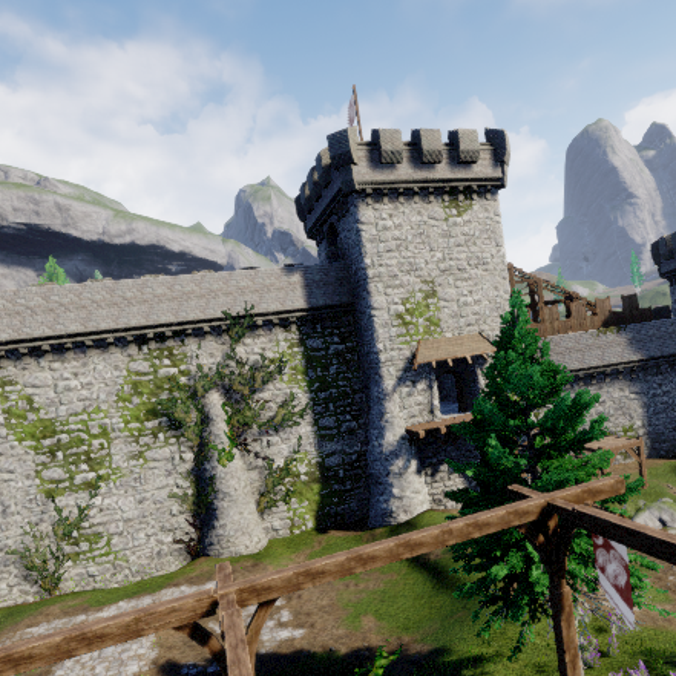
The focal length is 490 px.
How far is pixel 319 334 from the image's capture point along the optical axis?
3101 centimetres

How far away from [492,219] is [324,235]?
11.6 m

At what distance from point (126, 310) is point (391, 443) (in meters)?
16.4

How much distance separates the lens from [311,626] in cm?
1933

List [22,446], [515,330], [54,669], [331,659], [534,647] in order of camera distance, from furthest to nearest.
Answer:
[22,446] > [54,669] > [331,659] > [534,647] > [515,330]

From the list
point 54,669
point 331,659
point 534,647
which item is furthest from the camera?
point 54,669

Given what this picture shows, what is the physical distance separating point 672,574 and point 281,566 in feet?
61.0

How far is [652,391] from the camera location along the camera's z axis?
111 feet

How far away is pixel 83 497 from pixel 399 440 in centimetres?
1757

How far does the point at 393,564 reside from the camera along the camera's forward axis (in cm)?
2409

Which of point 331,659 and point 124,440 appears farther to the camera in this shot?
point 124,440

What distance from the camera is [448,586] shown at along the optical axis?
20.3 m

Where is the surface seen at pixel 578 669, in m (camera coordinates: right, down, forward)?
(4.79, 6.58, 8.80)

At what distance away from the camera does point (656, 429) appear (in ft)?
111

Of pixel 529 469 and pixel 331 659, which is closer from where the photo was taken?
pixel 529 469

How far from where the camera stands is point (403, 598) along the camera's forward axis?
20728mm

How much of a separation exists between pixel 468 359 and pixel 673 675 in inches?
753

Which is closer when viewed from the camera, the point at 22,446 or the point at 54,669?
the point at 54,669

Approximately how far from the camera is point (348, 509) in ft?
100

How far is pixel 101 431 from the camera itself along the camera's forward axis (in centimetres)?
2742

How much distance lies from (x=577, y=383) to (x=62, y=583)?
34.3 m

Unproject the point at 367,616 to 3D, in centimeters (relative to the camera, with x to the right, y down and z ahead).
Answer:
(124, 1181, 1961)

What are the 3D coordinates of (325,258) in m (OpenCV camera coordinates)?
(-0.75, -5.59, 36.26)
